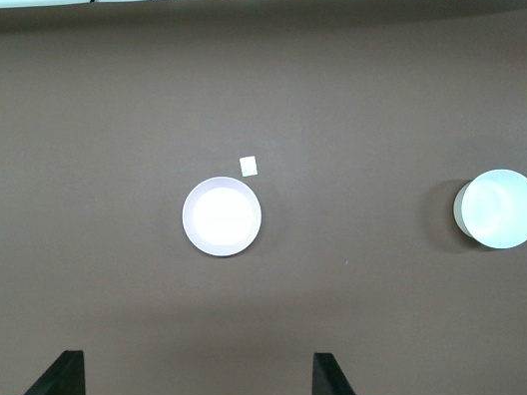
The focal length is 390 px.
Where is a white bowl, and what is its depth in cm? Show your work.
Position in the image: (497, 206)
Endpoints: (497, 170), (497, 247)
Size in the image = 247 − 170 = 77 px
Real size ≈ 11.7 cm
Distance from the camera = focal length × real size / size in the image = 390 × 11.7 / 77 = 59.3 cm
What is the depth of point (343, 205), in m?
0.618
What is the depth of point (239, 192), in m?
0.620
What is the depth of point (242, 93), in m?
0.624
